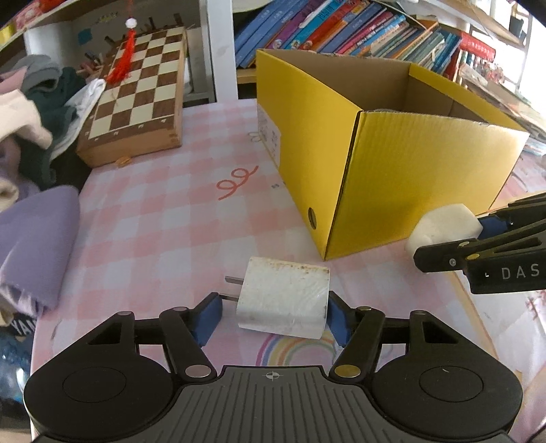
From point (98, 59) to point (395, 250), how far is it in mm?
715

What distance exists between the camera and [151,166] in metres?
0.277

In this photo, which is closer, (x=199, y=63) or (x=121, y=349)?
(x=121, y=349)

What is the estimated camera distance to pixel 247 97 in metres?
0.470

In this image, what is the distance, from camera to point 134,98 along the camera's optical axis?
0.889ft

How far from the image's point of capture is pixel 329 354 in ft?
0.476

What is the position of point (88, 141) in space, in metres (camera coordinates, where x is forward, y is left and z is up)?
(0.249, 0.241, 0.122)

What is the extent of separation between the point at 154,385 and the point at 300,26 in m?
0.579

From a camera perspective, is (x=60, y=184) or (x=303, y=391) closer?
(x=303, y=391)

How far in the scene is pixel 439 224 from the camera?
149mm

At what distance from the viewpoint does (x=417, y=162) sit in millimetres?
134

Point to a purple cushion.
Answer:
(33,239)

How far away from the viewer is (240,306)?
13.0cm

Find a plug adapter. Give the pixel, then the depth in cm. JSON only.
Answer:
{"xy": [284, 301], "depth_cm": 13.1}

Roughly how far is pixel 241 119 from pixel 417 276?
316 mm

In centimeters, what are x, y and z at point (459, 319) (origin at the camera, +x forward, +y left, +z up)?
(15.3, -14.6, -6.6)

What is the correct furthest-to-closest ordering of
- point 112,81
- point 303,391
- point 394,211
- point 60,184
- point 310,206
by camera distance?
point 112,81 → point 60,184 → point 310,206 → point 394,211 → point 303,391

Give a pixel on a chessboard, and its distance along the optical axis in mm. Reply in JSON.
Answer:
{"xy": [136, 95], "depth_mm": 273}

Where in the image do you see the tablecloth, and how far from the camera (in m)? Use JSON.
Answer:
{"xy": [153, 217], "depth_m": 0.221}

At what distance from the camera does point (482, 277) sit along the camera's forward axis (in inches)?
3.56

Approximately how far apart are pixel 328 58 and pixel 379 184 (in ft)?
0.728
